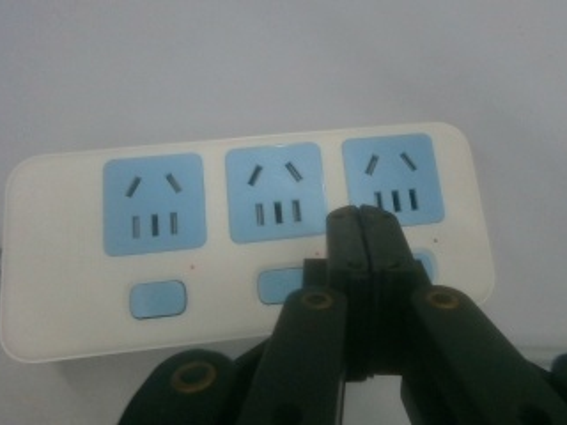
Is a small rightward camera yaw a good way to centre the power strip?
no
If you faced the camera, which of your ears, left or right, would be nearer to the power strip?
right
